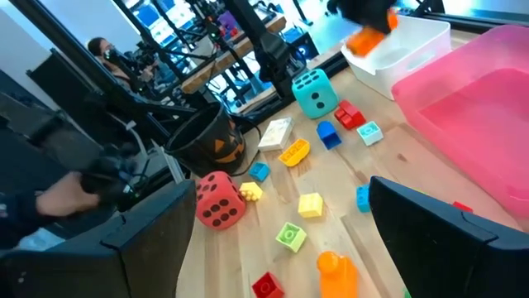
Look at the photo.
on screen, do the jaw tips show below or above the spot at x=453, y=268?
Above.
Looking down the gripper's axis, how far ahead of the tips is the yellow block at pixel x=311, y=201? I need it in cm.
27.5 cm.
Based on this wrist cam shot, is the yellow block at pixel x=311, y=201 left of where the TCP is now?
No.
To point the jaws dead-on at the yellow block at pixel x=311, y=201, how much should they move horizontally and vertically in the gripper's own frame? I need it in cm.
Right: 6.4 cm, down: 17.5 cm.
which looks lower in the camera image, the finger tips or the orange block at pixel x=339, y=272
The orange block at pixel x=339, y=272.
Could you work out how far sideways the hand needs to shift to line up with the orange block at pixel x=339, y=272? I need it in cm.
Right: 7.4 cm.
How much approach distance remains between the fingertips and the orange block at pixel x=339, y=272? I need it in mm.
136 mm.
